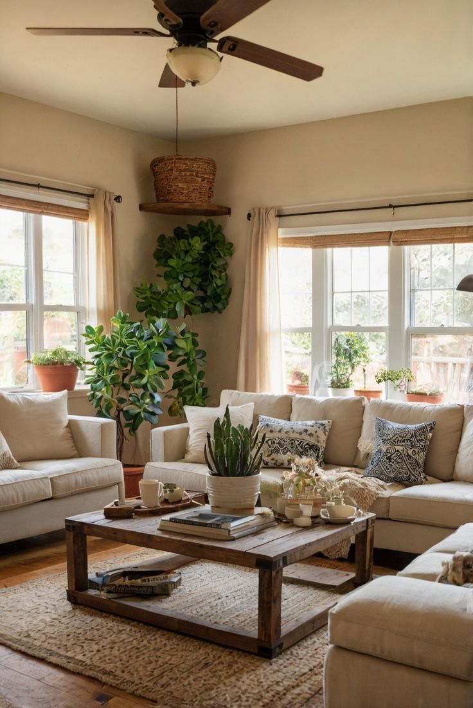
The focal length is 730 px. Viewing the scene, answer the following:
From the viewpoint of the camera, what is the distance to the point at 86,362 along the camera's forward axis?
5.36 metres

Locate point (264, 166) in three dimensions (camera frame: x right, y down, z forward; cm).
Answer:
(23, -157, 611)

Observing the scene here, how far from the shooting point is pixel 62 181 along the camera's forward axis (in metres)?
5.52

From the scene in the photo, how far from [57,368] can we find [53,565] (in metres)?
1.62

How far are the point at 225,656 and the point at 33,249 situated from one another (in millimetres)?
3571

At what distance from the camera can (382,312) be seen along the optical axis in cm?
572

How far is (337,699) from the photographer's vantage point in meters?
2.13

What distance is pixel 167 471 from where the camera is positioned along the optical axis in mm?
4652

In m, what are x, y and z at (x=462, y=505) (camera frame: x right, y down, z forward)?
(1.16, 0.78, 3.74)

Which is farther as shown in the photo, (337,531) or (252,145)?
(252,145)

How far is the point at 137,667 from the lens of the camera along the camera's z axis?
8.93ft

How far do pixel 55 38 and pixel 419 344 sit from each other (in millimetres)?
3291

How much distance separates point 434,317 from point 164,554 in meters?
2.70

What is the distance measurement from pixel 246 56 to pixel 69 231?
9.55ft

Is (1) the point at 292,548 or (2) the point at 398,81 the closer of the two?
(1) the point at 292,548

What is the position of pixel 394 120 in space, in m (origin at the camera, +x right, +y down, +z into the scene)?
(1.18, -1.75, 5.46)

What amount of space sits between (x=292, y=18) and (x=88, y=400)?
3102 mm

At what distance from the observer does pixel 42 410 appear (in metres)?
4.84

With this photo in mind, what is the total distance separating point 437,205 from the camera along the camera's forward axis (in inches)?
209

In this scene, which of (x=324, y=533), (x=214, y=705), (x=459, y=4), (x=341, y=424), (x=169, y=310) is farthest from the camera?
(x=169, y=310)

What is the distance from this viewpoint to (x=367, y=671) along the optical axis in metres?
2.10

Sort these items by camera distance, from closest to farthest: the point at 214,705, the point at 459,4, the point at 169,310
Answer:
the point at 214,705, the point at 459,4, the point at 169,310
